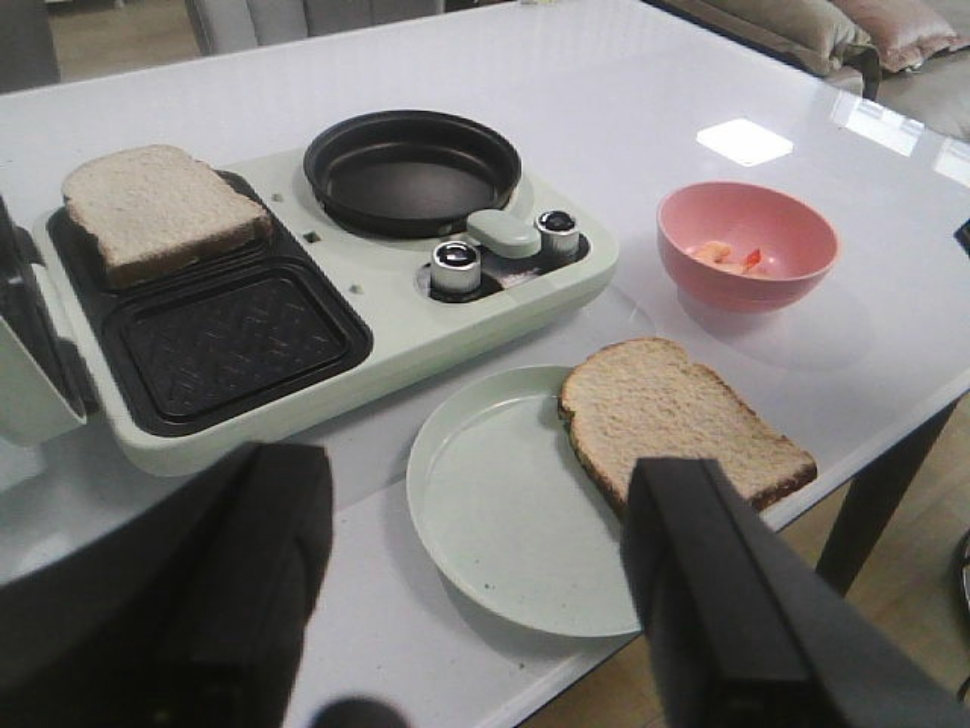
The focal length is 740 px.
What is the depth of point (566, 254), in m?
0.521
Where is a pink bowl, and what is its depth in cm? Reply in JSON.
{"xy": [743, 216], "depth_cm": 62.2}
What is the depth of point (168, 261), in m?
0.475
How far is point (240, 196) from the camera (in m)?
0.526
